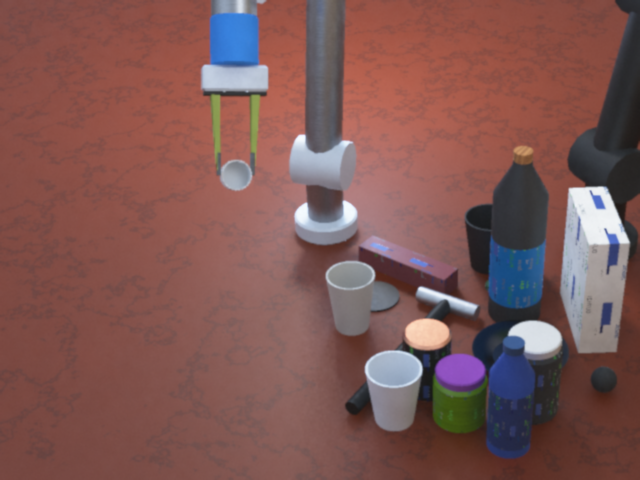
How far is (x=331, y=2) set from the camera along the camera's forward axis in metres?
1.926

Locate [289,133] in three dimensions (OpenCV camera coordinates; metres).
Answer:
(-0.067, -0.235, 2.491)

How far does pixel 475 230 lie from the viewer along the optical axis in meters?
1.953

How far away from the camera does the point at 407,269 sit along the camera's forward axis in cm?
197.8

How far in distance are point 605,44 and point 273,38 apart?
843 millimetres

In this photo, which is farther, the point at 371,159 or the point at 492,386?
the point at 371,159

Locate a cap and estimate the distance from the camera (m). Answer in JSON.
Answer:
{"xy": [235, 175], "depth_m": 1.723}

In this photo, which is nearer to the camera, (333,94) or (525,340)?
(525,340)

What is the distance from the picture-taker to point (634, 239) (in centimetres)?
201.6

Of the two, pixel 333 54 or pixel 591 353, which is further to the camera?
pixel 333 54

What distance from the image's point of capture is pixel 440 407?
1656 millimetres

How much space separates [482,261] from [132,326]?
62.1 centimetres

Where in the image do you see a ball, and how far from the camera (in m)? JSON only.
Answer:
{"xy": [603, 379], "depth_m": 1.708}

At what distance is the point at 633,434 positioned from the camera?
165.3cm

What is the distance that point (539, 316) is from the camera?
189.6 cm

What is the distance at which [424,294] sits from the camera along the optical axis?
1927mm

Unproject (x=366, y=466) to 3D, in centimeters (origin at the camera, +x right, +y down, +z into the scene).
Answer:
(6.7, 32.7, 162.4)

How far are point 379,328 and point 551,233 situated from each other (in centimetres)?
42.8

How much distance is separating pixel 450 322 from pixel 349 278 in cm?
18.6
